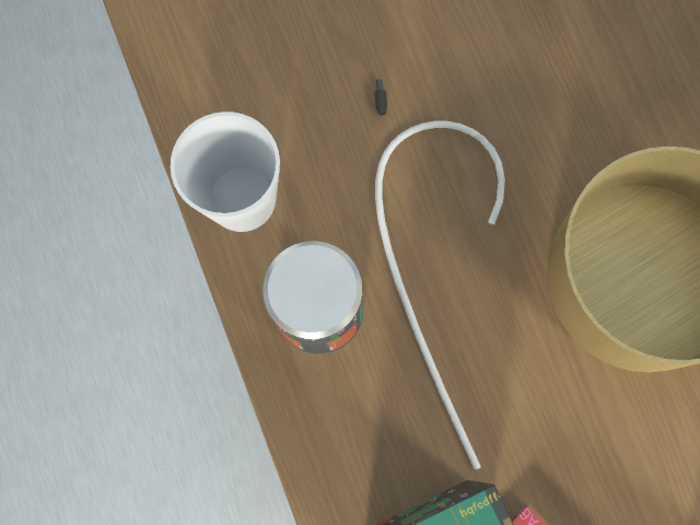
The range from the camera to the plug at x=381, y=98 is 3 ft.
The range from the camera to the pot at x=675, y=256 is 3 ft.
The range from the camera to the spot at pixel x=18, y=408 is 6 ft.
The range from the camera to the cup at x=228, y=170 is 3 ft.
The range from the camera to the spot at pixel x=164, y=190 is 6 ft.
The range from the camera to the spot at pixel x=586, y=268 is 3 ft.
Weighing the spot at pixel x=213, y=267 against the spot at pixel x=100, y=458 for camera distance, the nearer is the spot at pixel x=213, y=267.
Looking through the camera, the spot at pixel x=143, y=140 is about 6 ft away.
